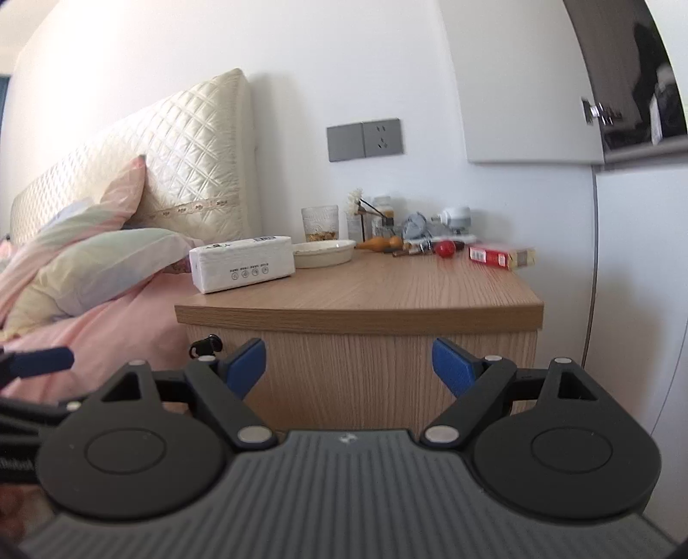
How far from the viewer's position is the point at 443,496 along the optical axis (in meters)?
0.039

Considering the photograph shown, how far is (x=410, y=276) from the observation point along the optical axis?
0.389 meters

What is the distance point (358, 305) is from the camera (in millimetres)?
296

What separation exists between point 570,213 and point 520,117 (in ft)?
0.824

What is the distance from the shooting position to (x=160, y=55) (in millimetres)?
768

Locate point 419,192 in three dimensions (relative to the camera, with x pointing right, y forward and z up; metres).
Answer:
(0.156, 0.693, 0.165)

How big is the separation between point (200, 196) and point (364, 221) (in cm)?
37.7

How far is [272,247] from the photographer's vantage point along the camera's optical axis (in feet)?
1.403

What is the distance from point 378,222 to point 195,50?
0.787 meters

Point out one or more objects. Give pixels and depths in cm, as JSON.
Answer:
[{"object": "red ball", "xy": [446, 248], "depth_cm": 47.8}, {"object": "cream dish", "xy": [325, 253], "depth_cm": 49.9}, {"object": "wooden nightstand", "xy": [366, 297], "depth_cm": 32.0}, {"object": "red box", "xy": [499, 257], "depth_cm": 37.3}, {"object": "white tissue pack", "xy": [243, 265], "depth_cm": 40.4}]

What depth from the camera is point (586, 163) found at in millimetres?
560

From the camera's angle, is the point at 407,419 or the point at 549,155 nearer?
the point at 407,419

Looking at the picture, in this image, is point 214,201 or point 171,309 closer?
point 171,309

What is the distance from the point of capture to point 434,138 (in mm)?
658

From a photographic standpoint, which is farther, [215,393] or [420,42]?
[420,42]

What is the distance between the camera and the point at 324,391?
321 millimetres

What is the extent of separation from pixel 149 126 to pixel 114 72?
1.873ft

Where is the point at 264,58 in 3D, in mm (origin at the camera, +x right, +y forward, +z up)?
(-227, 703, 554)
